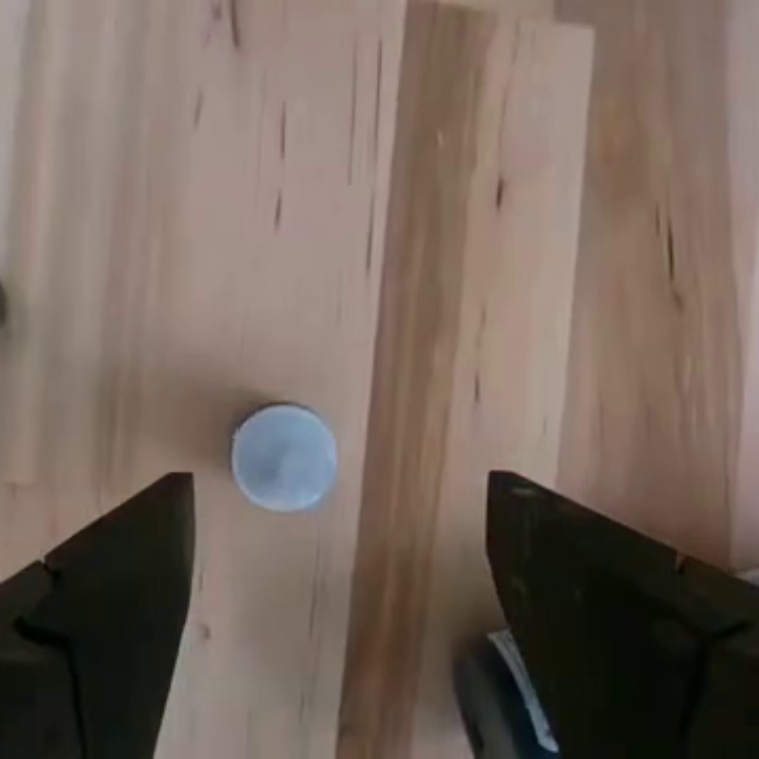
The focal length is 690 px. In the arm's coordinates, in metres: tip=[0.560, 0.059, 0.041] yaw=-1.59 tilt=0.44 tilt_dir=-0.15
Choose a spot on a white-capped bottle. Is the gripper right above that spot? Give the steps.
White-capped bottle: pixel (287, 458)
Going straight down, the gripper lands at: (345, 497)
Offset right in the picture: about -0.009 m
Offset up in the picture: about 0.006 m
Picture right, in the arm's axes = (cos(yaw), sin(yaw)) = (cos(-1.59), sin(-1.59)) = (-0.019, -1.000)
Picture up, in the arm's axes = (-sin(yaw), cos(yaw)) = (1.000, -0.019)
Move = offset right * picture right + offset up * picture up = -0.009 * (-0.019, -1.000) + 0.006 * (1.000, -0.019) = (0.006, 0.009) m
Target = tip + move = (0.560, 0.059) + (0.006, 0.009) = (0.566, 0.068) m
Length of the move = sqrt(0.006^2 + 0.009^2) = 0.011 m
Lined up (within 0.02 m)? 0.011 < 0.02, so yes
